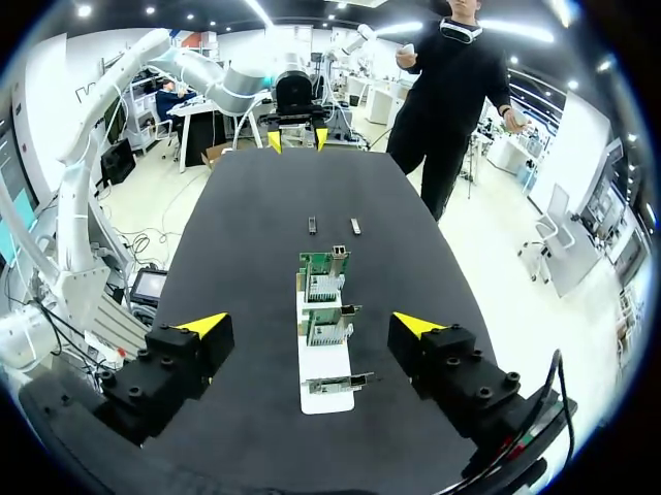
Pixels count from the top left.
Q: Okay, how far behind the boards @ [329, 328] does the spot at [357, 208] sit, in centimeters?
A: 30.3 centimeters.
Q: Which one is closer to the lens, the spot at [180, 133] or the spot at [193, 226], in this image?
A: The spot at [193, 226].
Q: The spot at [180, 133] to the spot at [303, 343], how far, in centimeters?
A: 260.8 centimeters.
Q: For this image, determine the depth of the spot at [477, 169]. (in centimeters)
A: 238.4 centimeters.
